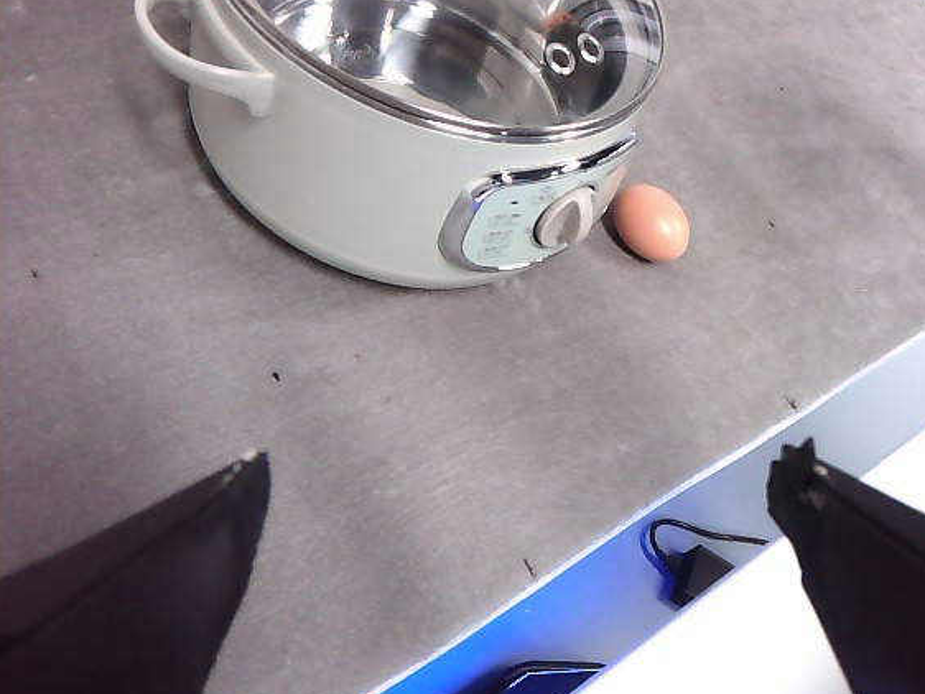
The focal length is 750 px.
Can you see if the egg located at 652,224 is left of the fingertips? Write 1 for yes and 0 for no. 0
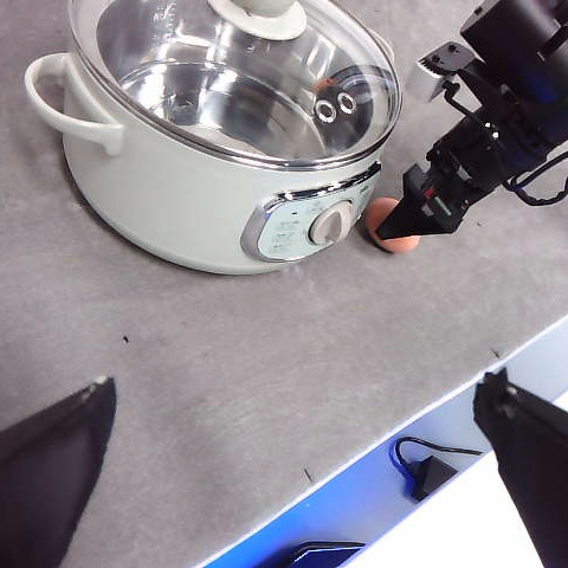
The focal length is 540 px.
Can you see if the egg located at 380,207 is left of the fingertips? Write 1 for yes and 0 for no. 0
